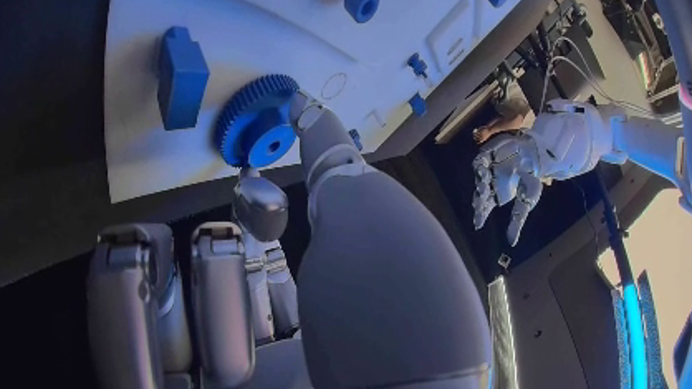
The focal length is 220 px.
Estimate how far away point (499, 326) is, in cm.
163.4
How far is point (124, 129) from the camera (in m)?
0.080
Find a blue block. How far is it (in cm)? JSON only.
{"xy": [181, 76], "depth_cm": 5.7}
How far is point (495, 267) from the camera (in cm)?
202.2
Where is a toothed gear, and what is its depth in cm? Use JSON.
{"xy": [257, 126], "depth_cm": 12.1}
